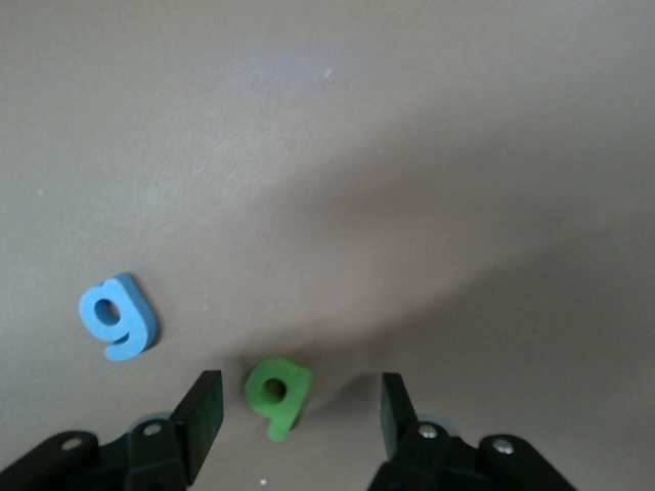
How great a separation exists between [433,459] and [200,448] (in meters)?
0.076

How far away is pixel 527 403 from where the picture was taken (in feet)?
0.536

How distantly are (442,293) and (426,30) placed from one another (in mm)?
98

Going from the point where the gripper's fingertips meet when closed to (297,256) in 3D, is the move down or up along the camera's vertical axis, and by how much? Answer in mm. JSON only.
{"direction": "up", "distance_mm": 56}

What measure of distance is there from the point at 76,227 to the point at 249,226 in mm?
74

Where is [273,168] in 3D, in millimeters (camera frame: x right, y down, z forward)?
(-22, -31, 154)

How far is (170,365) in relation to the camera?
0.566 feet

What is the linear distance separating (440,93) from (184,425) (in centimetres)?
14.1

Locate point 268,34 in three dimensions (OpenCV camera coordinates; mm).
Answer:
(-23, -79, 146)

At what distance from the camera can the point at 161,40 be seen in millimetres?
149

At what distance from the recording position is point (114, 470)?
0.104m

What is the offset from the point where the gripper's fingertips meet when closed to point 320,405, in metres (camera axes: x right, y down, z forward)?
(0.007, 0.009, 0.007)

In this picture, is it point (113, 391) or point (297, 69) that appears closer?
point (297, 69)

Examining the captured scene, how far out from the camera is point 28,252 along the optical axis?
16.9 cm

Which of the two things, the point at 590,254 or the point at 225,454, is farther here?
the point at 225,454

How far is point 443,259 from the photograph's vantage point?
0.156 metres

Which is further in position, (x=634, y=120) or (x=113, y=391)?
(x=113, y=391)

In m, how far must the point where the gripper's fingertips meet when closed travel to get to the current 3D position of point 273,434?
0.023

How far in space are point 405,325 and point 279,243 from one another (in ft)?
0.200

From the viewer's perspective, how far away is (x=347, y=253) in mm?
158

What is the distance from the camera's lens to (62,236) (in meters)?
0.166

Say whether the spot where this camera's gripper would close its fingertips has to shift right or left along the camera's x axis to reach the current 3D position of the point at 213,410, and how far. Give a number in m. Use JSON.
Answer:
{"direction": "left", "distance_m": 0.032}

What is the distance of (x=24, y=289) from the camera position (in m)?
0.172

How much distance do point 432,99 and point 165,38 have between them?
0.103m

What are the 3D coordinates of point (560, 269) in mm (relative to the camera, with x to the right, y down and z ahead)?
(90, 9, 153)
